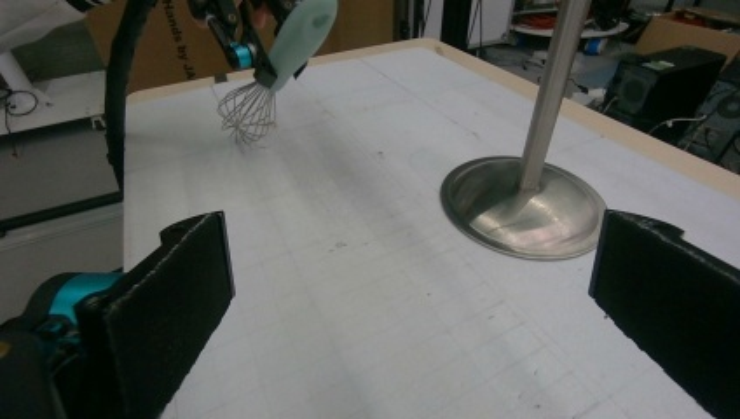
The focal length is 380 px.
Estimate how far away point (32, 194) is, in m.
1.419
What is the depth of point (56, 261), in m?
1.167
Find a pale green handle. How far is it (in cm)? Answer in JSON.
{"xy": [306, 27], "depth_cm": 21.6}
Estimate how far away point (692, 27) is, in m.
2.061
